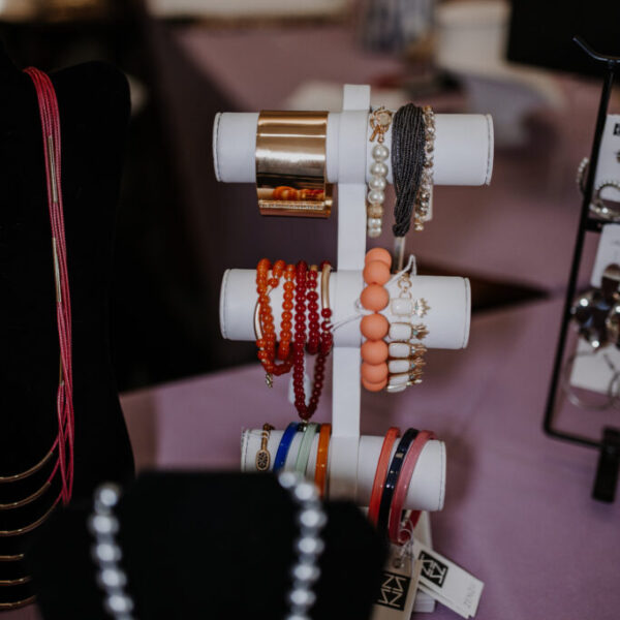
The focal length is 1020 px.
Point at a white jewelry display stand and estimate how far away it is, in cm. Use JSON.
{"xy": [349, 283], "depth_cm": 79.0}
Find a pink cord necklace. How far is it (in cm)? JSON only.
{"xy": [59, 281], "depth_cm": 80.4}
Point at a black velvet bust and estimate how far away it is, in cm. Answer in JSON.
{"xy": [209, 553], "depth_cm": 63.9}
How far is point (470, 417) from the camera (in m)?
1.075
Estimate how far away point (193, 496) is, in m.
0.633
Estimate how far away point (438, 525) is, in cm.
93.7
